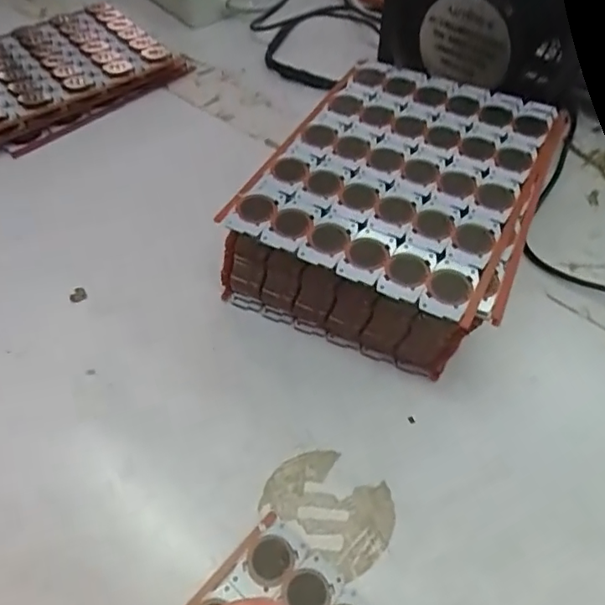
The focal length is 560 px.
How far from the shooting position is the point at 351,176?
261 millimetres

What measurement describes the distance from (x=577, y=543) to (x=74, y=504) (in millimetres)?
205

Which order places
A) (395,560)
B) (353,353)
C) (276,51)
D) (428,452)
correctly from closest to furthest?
(395,560) → (428,452) → (353,353) → (276,51)

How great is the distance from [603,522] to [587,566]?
2.0 centimetres

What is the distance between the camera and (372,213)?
0.246 meters

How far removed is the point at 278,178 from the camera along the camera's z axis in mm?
262

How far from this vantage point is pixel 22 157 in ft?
1.174

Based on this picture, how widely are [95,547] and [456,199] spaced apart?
0.694 ft

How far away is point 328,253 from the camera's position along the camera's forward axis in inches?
9.13

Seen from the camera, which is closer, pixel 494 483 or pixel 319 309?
pixel 494 483

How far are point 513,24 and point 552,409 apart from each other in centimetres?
20.4

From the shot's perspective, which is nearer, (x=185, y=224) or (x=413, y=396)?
(x=413, y=396)

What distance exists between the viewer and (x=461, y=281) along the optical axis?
0.737 feet

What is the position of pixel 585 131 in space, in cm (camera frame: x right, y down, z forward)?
(18.9, -11.4, 37.0)

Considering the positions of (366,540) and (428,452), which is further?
(428,452)

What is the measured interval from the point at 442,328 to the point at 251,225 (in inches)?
3.62

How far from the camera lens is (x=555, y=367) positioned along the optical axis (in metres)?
0.267

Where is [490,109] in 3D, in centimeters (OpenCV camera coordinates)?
(9.9, -10.1, 29.2)

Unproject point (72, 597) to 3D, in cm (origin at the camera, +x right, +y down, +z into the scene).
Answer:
(-8.6, 11.0, 20.7)

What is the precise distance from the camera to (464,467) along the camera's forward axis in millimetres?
240

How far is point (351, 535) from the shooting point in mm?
222

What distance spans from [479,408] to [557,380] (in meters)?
0.043

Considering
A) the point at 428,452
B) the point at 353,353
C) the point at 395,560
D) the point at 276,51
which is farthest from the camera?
the point at 276,51
